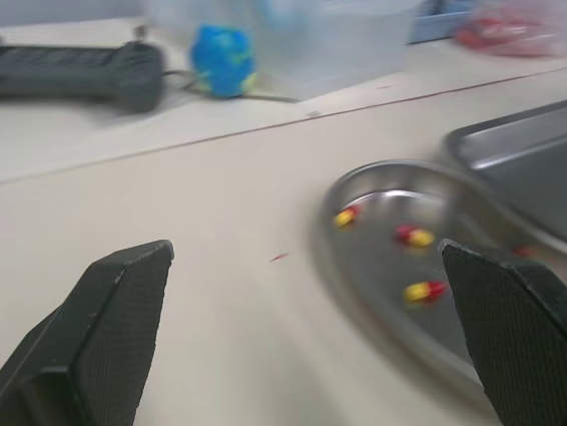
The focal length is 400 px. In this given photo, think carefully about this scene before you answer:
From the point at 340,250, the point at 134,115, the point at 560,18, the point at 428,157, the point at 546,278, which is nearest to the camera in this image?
the point at 546,278

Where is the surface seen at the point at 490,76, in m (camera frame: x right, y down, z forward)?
(0.236, -0.155, 0.453)

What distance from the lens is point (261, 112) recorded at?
1.162 feet

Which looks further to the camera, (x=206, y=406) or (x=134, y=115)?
(x=134, y=115)

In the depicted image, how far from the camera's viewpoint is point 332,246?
0.200 metres

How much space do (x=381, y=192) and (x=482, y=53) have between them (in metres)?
0.382

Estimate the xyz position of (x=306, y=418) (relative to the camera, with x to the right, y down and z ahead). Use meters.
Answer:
(0.008, 0.077, 0.146)

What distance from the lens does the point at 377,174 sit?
0.849ft

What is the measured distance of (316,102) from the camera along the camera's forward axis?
0.375 metres

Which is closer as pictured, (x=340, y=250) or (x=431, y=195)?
(x=340, y=250)

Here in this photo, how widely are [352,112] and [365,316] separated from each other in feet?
0.751

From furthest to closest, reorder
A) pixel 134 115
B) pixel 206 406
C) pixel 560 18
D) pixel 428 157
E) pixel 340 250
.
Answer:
pixel 560 18 > pixel 134 115 > pixel 428 157 > pixel 340 250 > pixel 206 406

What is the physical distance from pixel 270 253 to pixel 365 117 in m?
0.196

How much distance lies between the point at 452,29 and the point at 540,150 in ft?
1.004

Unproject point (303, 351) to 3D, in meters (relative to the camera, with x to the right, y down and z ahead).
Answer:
(0.008, 0.059, 0.168)

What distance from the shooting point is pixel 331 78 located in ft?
1.259

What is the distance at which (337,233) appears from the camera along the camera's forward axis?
20.7 centimetres

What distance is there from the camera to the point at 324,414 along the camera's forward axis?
0.483 ft

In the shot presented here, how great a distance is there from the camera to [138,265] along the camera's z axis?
78 millimetres

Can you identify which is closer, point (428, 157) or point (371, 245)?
point (371, 245)

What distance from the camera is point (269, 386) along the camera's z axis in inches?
6.09

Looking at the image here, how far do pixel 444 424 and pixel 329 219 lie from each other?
0.358 ft

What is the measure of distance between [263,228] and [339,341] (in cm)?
8.2
